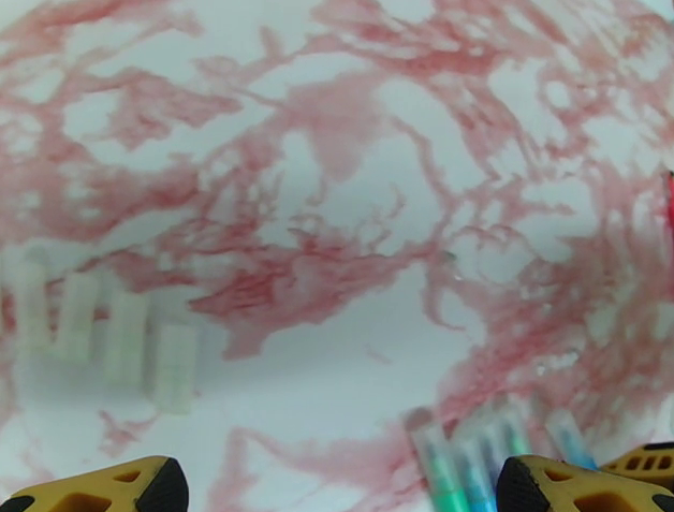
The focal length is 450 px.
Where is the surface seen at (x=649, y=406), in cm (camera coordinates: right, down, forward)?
(23.7, 11.3, 26.6)

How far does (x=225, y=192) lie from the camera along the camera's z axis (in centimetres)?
19.9

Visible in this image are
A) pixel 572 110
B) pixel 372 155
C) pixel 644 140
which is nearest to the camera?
pixel 372 155

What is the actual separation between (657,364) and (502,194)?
0.195 m

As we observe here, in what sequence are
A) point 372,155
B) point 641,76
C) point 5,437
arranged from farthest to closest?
1. point 641,76
2. point 372,155
3. point 5,437

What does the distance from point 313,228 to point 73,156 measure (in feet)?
0.391

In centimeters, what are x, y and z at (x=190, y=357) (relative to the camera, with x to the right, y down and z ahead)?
(-6.0, 4.2, 17.8)

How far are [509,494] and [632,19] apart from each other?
1.947ft

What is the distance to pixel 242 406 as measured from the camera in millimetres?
180

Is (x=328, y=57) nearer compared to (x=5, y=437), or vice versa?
(x=5, y=437)

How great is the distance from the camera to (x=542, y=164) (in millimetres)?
273

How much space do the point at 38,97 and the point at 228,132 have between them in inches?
4.07

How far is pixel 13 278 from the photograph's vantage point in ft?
0.516

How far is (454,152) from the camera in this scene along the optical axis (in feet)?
0.814

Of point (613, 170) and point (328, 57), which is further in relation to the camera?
point (613, 170)

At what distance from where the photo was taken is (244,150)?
20.7 centimetres

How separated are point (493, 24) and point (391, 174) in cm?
17.4

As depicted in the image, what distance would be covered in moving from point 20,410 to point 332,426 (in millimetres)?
139

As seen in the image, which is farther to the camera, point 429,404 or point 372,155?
point 372,155

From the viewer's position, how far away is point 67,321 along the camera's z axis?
0.163 metres

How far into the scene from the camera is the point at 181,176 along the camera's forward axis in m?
0.194

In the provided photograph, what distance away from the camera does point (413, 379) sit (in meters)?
0.208

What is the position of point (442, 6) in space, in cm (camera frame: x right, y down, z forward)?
(7.4, -17.7, 28.0)
